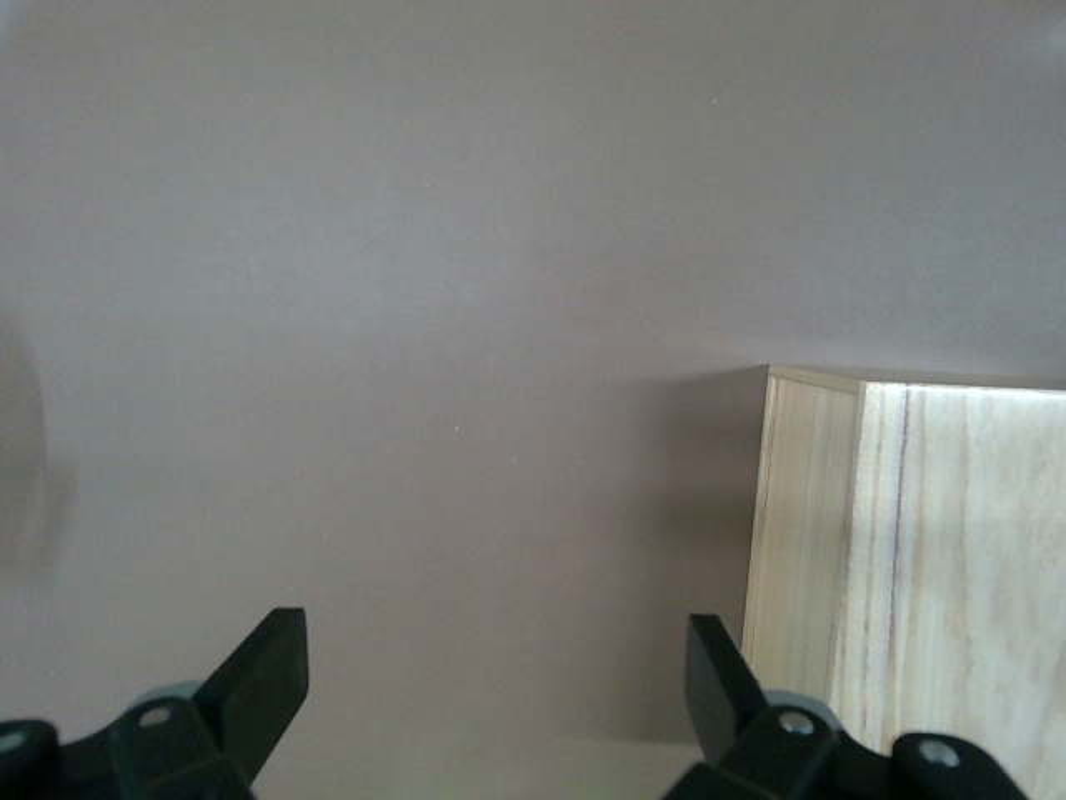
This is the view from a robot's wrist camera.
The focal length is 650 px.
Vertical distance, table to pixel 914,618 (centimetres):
20.9
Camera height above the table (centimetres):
64.5
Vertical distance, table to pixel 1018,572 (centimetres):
20.8
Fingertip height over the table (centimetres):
48.9
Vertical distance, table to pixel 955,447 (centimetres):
21.0
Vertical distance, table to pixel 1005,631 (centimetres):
20.8
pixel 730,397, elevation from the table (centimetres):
0.0
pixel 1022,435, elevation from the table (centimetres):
20.9
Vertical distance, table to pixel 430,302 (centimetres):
0.0
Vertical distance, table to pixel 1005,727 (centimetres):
20.7
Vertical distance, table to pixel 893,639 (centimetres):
20.9
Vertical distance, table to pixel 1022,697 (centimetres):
20.7
